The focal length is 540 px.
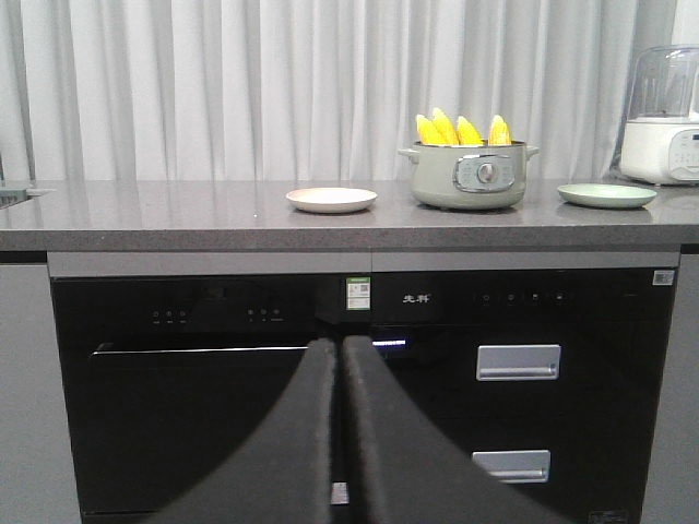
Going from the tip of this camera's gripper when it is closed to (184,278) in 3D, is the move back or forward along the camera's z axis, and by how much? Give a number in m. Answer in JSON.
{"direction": "forward", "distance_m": 0.875}

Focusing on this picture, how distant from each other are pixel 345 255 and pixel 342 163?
2.126ft

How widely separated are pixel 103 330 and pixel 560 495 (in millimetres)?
992

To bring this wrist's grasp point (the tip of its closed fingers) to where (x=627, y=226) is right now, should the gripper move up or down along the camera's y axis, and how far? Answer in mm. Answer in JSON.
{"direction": "up", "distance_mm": 50}

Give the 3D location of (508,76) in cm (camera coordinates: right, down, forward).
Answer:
(47.3, -45.0, 152.2)

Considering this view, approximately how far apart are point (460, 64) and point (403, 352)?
0.846 m

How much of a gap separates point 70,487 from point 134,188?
719 mm

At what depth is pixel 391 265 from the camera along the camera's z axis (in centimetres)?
101.4

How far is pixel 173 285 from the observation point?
997 mm

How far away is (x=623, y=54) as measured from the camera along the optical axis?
150.6 cm

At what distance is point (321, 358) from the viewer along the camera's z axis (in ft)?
0.352

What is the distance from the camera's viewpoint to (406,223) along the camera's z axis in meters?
1.023

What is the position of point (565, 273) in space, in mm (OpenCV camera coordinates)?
(411, 64, 990)

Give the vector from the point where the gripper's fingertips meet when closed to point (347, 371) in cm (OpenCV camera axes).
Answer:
(0.1, -0.5, -1.9)

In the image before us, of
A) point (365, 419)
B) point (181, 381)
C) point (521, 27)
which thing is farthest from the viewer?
point (521, 27)

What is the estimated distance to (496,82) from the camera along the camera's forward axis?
59.69 inches

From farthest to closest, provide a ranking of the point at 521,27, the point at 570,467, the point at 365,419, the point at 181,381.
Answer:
the point at 521,27 > the point at 570,467 > the point at 181,381 > the point at 365,419

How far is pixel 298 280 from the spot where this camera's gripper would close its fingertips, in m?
0.895

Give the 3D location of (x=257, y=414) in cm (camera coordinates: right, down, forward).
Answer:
(-16.0, 34.5, 106.3)

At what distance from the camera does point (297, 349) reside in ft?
3.369

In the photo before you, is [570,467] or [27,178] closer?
[570,467]

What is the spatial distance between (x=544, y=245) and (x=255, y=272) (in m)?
0.525

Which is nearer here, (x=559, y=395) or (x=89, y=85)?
(x=559, y=395)

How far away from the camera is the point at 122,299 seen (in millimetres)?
996

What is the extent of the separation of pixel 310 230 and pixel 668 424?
2.632 feet

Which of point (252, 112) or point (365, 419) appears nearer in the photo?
point (365, 419)

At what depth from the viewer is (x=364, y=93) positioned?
1520 mm
